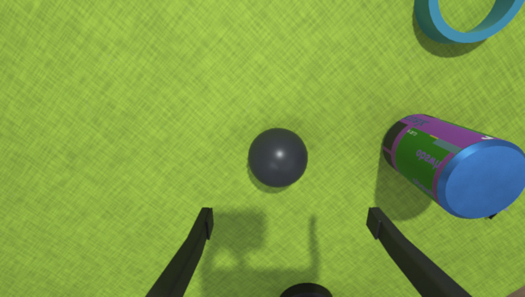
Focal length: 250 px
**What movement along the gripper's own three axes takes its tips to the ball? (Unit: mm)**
left 4 mm, up 8 mm and forward 84 mm

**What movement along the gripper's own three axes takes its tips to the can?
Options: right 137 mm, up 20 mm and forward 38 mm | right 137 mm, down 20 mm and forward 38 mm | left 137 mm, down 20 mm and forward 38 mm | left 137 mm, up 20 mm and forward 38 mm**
right 137 mm, up 20 mm and forward 38 mm

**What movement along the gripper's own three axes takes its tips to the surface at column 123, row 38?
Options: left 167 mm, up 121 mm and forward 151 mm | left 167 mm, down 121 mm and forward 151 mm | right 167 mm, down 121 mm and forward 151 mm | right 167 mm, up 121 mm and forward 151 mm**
left 167 mm, up 121 mm and forward 151 mm

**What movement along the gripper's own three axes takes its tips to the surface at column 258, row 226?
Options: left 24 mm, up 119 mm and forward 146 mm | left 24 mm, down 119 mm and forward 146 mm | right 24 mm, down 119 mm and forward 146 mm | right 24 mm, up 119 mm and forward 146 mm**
left 24 mm, down 119 mm and forward 146 mm

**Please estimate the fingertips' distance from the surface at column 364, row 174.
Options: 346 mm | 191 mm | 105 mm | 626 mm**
191 mm

